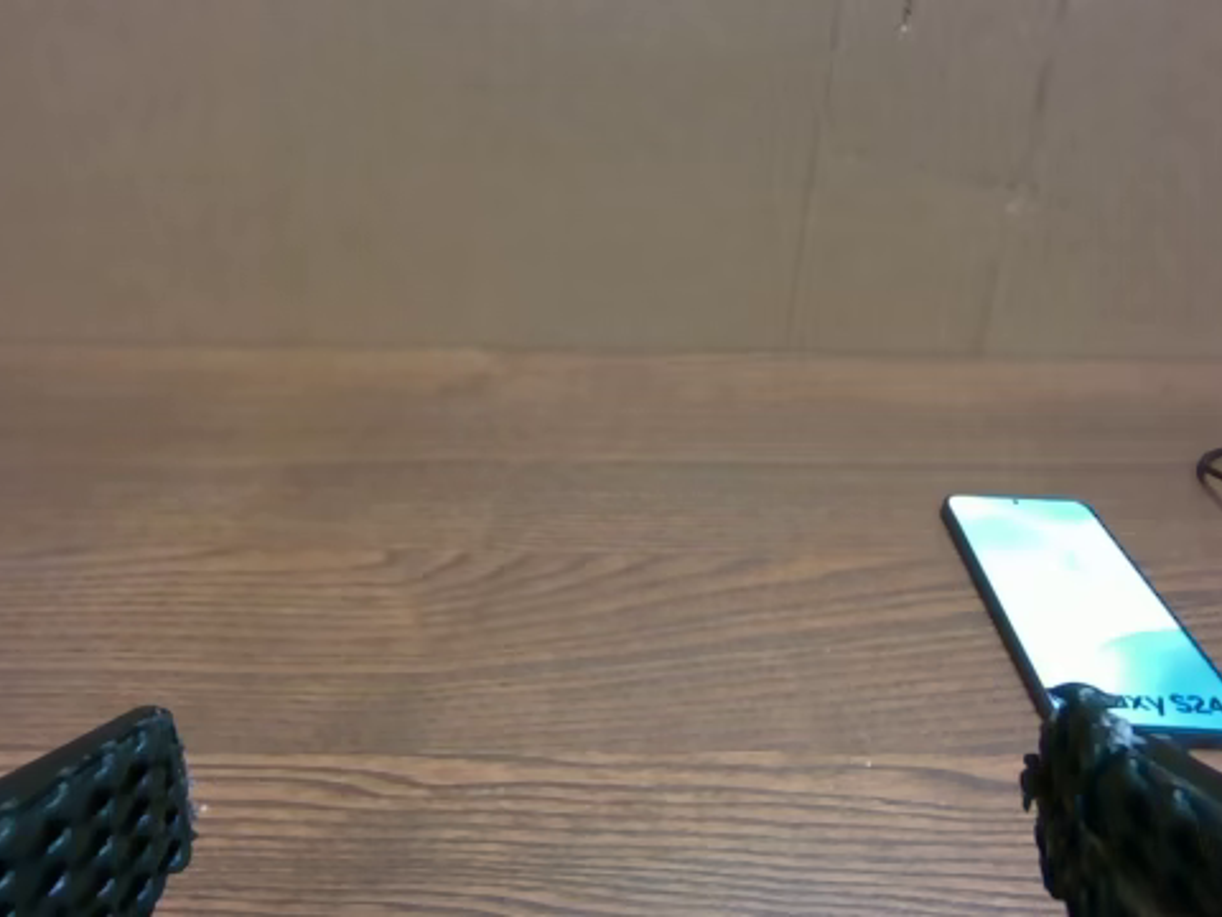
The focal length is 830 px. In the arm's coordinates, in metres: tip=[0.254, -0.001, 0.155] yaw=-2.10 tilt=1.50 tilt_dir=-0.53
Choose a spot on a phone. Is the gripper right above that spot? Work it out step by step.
Phone: pixel (1090, 632)
Going straight down, the gripper lands: below the image
Gap right in the image ≈ 0.219 m
Gap up in the image ≈ 0.201 m
Image right, in the arm's axes = (cos(yaw), sin(yaw)) = (cos(-2.10), sin(-2.10)) = (-0.505, -0.863)
Image up, in the arm's axes = (-sin(yaw), cos(yaw)) = (0.863, -0.505)
Move = gap right * image right + gap up * image up = 0.219 * (-0.505, -0.863) + 0.201 * (0.863, -0.505) = (0.063, -0.291) m
Goal = tip + move = (0.254, -0.001) + (0.063, -0.291) = (0.317, -0.292) m
Length of the move = sqrt(0.063^2 + (-0.291)^2) = 0.298 m
Lined up (within 0.02 m)? 0.298 >= 0.02, so no
